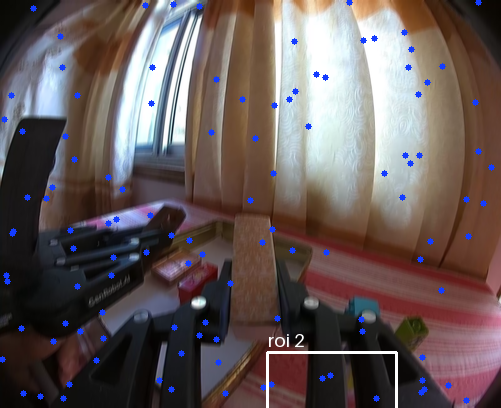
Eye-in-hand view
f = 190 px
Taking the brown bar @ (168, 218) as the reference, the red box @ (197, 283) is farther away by 37 mm.
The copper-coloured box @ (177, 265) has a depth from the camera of 259 mm.
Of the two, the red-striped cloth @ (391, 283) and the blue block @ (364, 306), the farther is the red-striped cloth.
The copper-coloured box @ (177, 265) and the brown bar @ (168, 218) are 112 mm apart.
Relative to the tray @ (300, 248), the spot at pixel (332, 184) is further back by 124 mm.
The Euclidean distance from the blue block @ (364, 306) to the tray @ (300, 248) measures 145 mm.
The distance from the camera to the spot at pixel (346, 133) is 374 mm.
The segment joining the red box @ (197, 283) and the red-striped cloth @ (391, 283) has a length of 353 mm.
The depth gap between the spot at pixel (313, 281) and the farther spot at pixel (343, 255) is 94 mm.
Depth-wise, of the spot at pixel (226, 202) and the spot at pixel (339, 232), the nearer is the spot at pixel (339, 232).
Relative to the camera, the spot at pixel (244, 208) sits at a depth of 553 mm.
